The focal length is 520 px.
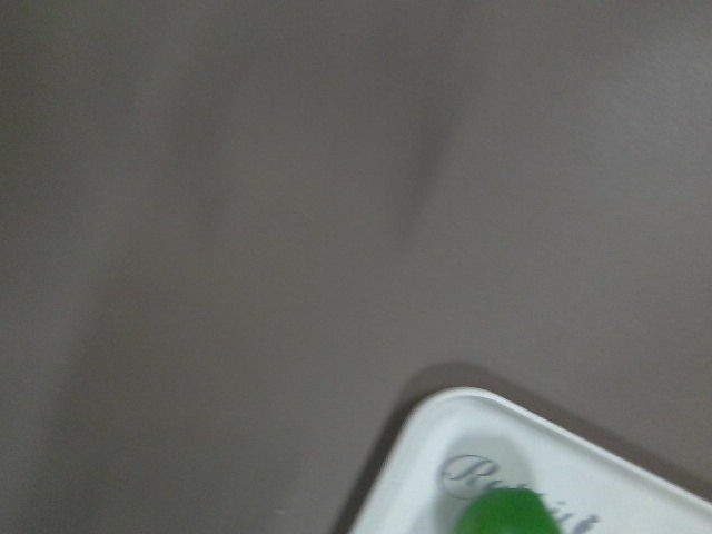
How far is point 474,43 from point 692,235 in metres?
0.15

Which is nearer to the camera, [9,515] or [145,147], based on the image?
[145,147]

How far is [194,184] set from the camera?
260mm

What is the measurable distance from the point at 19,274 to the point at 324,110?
17.8cm

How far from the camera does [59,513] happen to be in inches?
11.12

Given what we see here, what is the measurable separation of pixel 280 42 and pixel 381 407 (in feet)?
0.63

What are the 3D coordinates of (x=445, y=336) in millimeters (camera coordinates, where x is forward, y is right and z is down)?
(271, 47, 35)

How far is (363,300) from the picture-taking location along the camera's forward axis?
26.8cm

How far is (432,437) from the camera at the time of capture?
0.28m

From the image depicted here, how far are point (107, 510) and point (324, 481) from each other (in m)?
0.12

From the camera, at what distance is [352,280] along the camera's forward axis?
266 millimetres

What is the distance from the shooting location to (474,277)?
0.873 feet

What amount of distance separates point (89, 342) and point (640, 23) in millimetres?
319

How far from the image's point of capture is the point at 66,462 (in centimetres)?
27.9

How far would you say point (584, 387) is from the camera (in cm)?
27.3

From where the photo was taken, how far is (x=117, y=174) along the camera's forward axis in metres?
0.26

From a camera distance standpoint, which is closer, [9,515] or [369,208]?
[369,208]

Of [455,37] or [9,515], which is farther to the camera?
[9,515]

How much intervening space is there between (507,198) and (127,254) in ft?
0.64

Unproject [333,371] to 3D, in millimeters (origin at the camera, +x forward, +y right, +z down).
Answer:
(274, -12, 53)

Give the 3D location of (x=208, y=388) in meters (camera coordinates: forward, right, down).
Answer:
(0.275, -0.078, 0.063)
